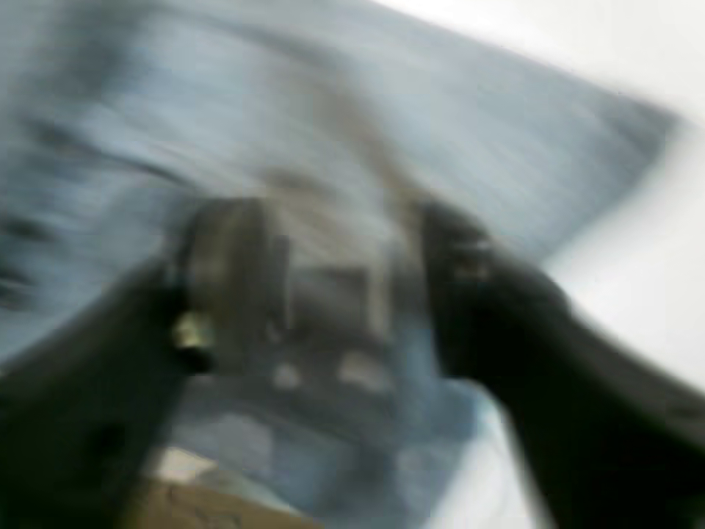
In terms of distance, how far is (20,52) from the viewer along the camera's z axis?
0.571 ft

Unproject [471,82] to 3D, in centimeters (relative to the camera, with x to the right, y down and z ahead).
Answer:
(5.3, -8.2, 18.4)

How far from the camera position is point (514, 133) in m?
0.188

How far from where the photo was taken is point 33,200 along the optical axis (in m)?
0.172

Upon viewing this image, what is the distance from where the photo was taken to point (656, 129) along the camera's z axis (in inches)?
7.57

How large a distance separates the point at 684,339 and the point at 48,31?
34.0 centimetres

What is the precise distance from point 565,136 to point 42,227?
0.240 meters

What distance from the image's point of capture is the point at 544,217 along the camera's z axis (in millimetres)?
194

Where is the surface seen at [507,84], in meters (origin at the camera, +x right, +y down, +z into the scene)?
(0.070, -0.081, 0.184)

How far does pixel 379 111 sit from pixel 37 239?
0.163m

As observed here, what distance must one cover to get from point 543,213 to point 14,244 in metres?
0.244

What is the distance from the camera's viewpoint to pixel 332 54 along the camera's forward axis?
0.589 feet

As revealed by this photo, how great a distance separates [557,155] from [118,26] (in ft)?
0.670

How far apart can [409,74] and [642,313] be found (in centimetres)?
16.5

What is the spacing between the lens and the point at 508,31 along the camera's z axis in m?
0.185

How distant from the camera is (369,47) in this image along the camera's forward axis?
180 mm

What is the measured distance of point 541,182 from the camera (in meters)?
0.192

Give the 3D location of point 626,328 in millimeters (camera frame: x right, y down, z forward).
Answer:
(138, 33, 208)
